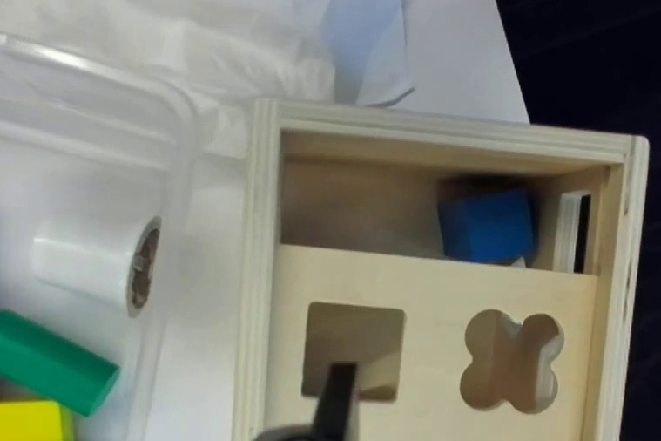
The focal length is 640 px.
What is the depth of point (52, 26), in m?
0.280
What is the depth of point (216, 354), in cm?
34.1
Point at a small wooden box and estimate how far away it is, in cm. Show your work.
Pixel: (355, 293)
Edge pixels: (241, 299), (629, 340)
Size in pixels = sqrt((629 - 241)^2 + (340 - 299)^2) = 390 px
Physical size ≈ 13.8 cm
Depth = focal length * physical size / size in pixels = 640 * 13.8 / 390 = 22.6 cm
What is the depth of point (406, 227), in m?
0.339
